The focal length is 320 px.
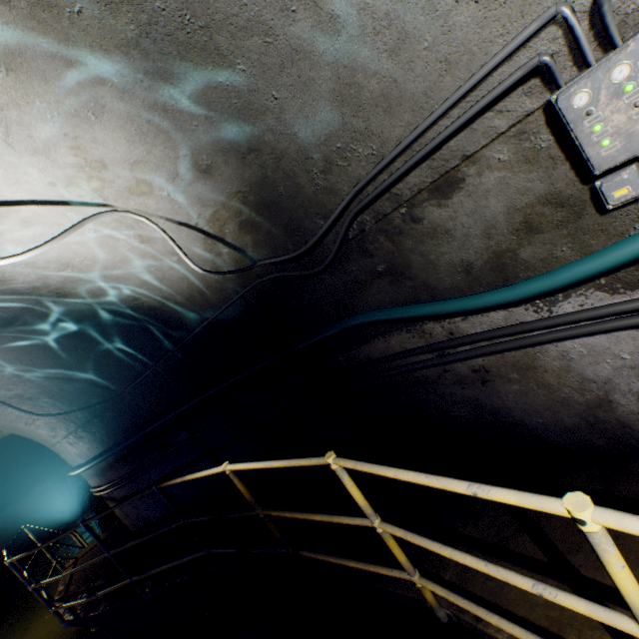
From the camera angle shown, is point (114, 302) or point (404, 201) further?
point (114, 302)

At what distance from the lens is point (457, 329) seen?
251 cm

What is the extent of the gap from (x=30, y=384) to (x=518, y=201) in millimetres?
6097

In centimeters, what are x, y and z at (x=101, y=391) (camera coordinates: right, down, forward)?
(-331, 110, 484)

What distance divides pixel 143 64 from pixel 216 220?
1.18m

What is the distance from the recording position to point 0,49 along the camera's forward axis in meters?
1.43

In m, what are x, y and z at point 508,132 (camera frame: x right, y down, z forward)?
(0.94, -0.93, 1.58)

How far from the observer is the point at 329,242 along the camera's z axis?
2.64 metres

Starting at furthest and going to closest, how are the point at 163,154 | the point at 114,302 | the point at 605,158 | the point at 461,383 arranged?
the point at 114,302 > the point at 461,383 > the point at 163,154 > the point at 605,158

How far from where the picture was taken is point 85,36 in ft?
4.82

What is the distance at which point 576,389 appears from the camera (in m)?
2.16

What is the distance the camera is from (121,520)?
23.7 feet

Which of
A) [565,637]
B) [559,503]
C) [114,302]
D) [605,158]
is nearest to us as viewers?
[559,503]

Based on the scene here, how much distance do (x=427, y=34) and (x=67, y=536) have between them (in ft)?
57.1

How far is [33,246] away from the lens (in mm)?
2719

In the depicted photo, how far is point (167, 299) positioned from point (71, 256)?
0.98 metres

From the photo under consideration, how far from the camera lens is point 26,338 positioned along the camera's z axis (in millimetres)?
3883

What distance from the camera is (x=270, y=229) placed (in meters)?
2.72

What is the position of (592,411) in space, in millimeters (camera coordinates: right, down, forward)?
(1858, 628, 2174)

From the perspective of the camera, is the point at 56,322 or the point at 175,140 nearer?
the point at 175,140

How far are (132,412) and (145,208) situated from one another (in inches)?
146

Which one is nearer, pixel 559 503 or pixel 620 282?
pixel 559 503

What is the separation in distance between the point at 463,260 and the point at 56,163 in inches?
108
